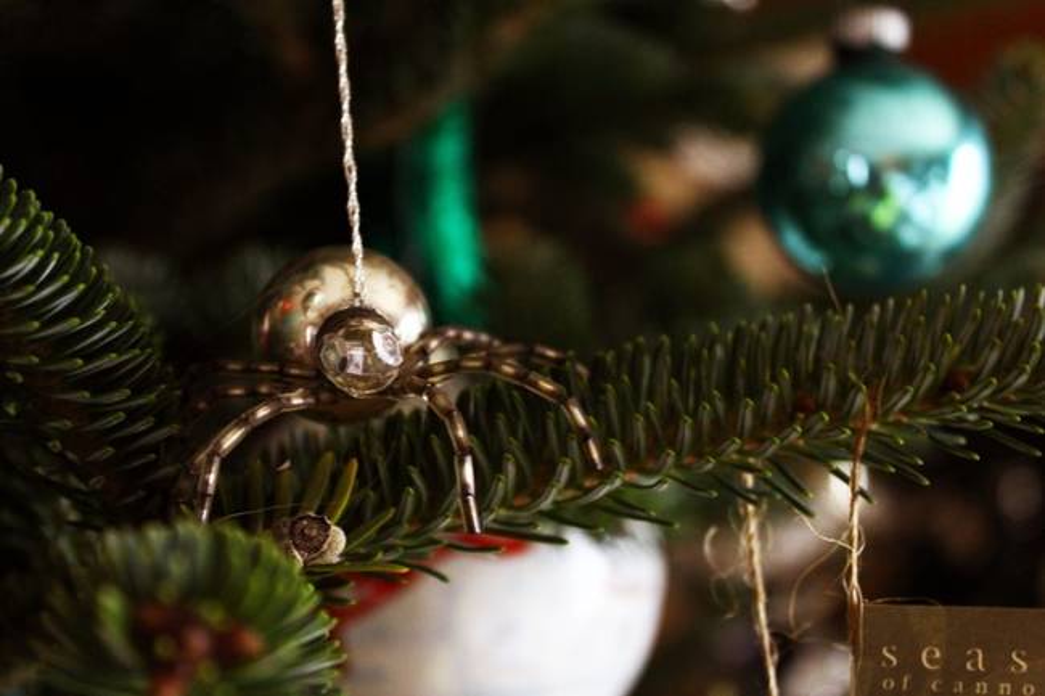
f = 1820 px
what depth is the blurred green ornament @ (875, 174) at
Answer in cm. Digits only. 50.4
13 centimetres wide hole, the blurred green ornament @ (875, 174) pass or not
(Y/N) Y
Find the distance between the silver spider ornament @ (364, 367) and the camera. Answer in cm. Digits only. 35.5
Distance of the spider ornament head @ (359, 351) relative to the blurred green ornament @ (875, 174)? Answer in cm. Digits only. 20.4
